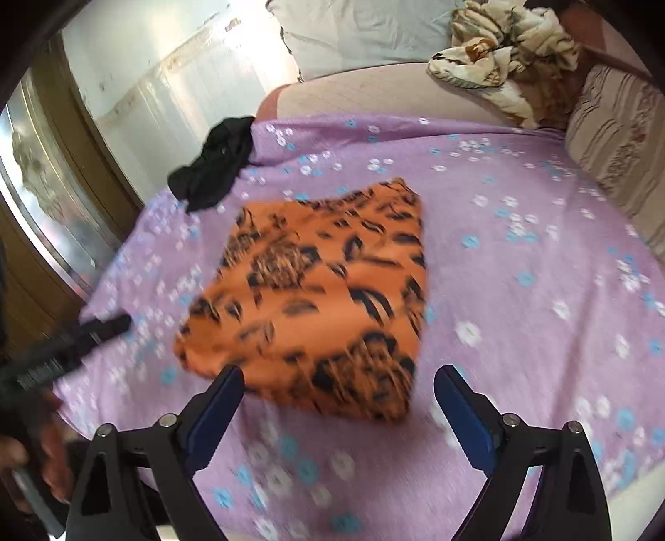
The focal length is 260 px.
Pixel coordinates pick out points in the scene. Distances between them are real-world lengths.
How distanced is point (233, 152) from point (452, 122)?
580mm

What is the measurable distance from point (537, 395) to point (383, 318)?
15.3 centimetres

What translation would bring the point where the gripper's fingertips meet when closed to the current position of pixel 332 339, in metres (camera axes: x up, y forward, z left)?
(0.000, 0.065, 0.004)

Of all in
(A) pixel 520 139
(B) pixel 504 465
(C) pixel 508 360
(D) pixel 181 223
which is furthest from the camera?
(D) pixel 181 223

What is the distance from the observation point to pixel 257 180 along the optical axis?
1.817ft

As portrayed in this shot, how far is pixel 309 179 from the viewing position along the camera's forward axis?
0.486 m

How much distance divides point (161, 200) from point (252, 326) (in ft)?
2.653

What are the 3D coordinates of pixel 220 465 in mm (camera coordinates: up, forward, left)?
(-162, 182, 109)

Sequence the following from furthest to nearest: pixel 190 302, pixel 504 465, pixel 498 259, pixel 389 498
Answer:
pixel 190 302 → pixel 498 259 → pixel 389 498 → pixel 504 465

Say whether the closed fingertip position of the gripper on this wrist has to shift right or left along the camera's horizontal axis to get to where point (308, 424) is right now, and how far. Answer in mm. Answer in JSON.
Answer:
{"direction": "left", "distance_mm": 24}

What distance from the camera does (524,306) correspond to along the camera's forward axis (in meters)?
0.207

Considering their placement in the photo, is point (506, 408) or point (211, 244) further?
point (211, 244)

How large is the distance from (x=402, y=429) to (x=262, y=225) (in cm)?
28.5

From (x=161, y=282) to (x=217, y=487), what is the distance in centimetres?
38.1

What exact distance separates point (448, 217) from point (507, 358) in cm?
21.2

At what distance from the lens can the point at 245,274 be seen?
0.894 ft

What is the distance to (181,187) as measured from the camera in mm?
574

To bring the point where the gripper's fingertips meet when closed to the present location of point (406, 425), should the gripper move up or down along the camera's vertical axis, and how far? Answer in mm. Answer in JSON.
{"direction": "down", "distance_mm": 67}

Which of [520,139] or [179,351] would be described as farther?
[520,139]

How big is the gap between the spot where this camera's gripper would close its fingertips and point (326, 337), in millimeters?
68

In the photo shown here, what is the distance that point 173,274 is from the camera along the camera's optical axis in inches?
16.08

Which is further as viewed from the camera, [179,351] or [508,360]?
[179,351]

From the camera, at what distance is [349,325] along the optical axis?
19.8 centimetres

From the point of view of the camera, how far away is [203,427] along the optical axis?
0.227 ft

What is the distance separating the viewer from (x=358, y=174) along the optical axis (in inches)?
17.92

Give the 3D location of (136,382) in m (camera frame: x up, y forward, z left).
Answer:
(-0.129, 0.265, 0.284)

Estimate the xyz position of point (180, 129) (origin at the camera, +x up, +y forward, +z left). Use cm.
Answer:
(70.5, 78.9, 67.7)
